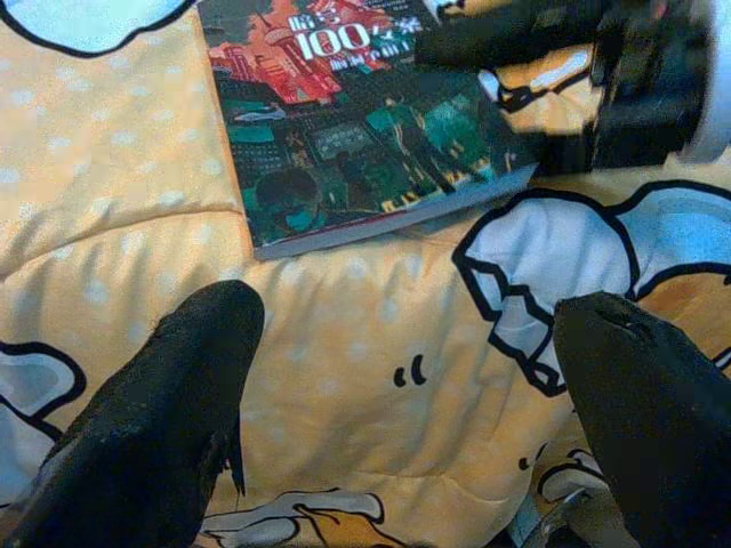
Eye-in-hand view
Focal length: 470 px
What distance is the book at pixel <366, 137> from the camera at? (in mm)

Its depth is about 247 mm.

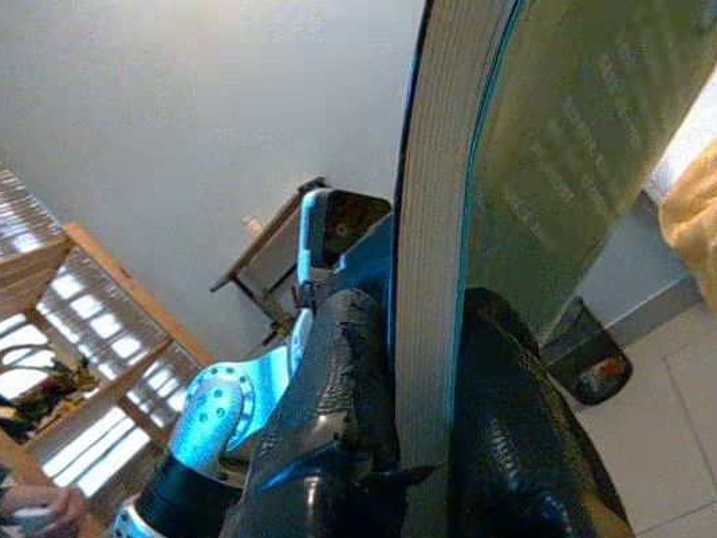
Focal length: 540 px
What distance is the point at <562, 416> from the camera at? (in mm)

Its depth is about 62 mm.

